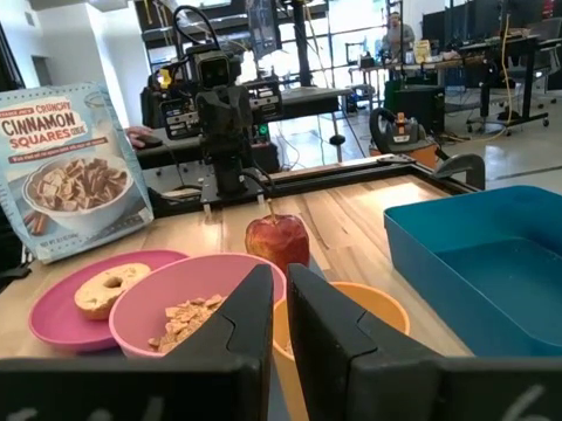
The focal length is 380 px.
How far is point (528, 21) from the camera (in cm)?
399.2
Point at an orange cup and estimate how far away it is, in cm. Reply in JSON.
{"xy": [381, 304], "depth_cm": 22.6}
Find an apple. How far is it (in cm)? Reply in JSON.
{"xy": [276, 237], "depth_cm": 39.7}
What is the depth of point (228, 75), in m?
0.586
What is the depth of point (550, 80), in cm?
448.5
